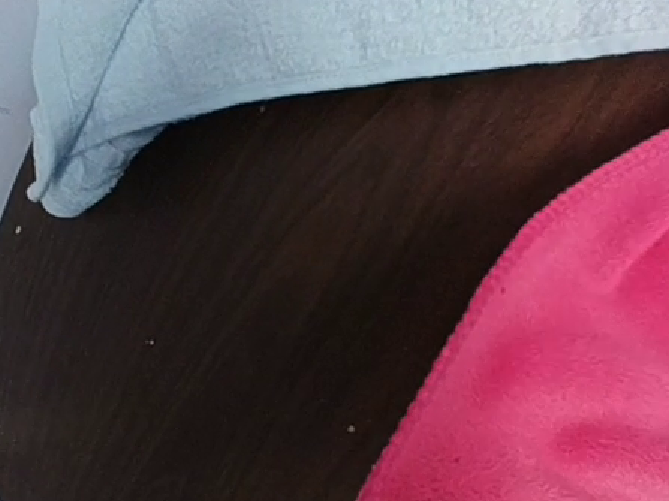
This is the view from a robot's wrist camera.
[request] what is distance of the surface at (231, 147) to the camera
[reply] About 218 mm from the camera.
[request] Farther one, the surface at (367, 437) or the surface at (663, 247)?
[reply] It's the surface at (367, 437).
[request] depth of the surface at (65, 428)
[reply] Somewhere near 261 mm.
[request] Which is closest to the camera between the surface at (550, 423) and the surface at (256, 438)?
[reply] That would be the surface at (550, 423).
